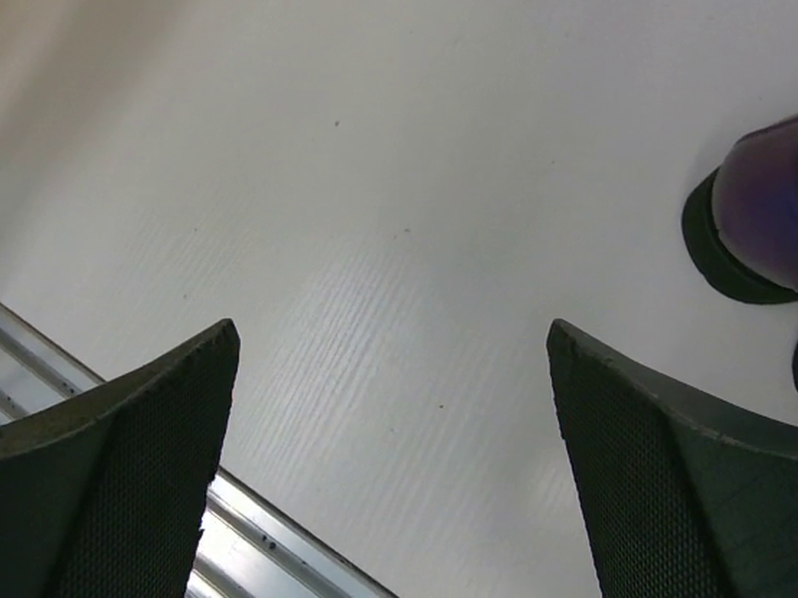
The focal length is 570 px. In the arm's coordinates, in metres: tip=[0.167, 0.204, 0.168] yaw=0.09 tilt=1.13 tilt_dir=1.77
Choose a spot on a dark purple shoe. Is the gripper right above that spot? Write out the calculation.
Dark purple shoe: pixel (771, 222)
Spot straight below the gripper: (457, 366)
Error right in the picture ≈ 0.132 m
Error up in the picture ≈ 0.047 m
Picture right, in the arm's axes = (cos(yaw), sin(yaw)) = (cos(0.09), sin(0.09)) = (0.996, 0.090)
Picture up, in the arm's axes = (-sin(yaw), cos(yaw)) = (-0.090, 0.996)
Move = error right · picture right + error up · picture up = 0.132 · (0.996, 0.090) + 0.047 · (-0.090, 0.996) = (0.127, 0.059) m
Goal = tip + move = (0.167, 0.204) + (0.127, 0.059) = (0.294, 0.263) m
Length of the move = √(0.127² + 0.059²) = 0.140 m
Lined up (within 0.02 m)? 0.140 ≥ 0.02, so no
